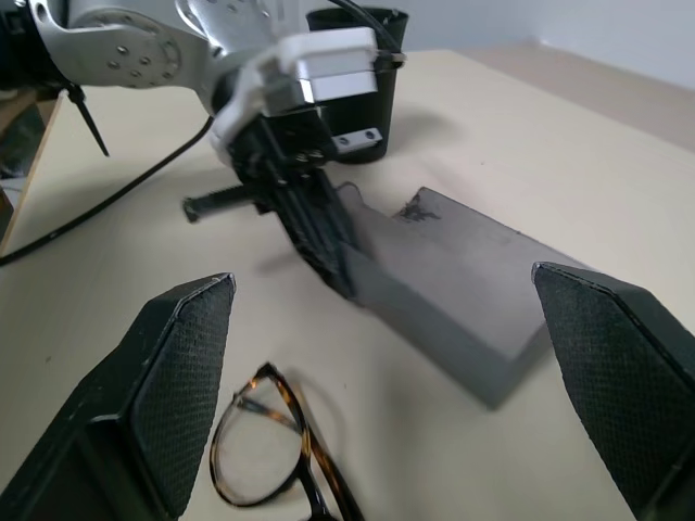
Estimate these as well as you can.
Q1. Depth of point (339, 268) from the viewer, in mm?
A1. 223 mm

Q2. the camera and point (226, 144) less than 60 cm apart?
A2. yes

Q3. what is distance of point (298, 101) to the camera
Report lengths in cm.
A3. 19 cm

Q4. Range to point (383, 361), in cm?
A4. 21 cm

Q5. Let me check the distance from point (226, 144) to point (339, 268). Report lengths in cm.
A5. 9 cm

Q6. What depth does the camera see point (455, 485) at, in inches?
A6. 6 in

